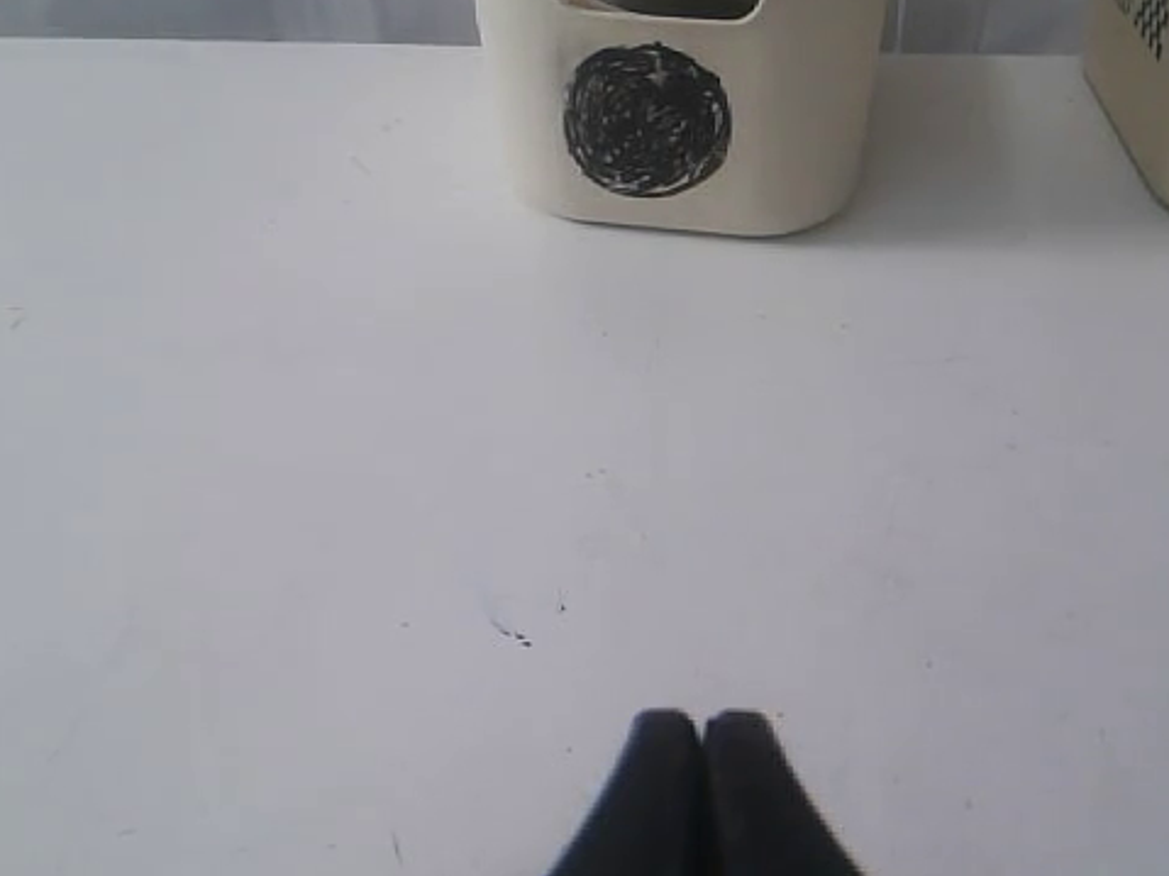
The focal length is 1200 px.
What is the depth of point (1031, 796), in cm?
29.0
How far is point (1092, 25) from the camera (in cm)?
61.7
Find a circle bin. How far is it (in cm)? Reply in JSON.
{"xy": [684, 86], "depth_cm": 45.2}
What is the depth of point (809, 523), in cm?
36.8
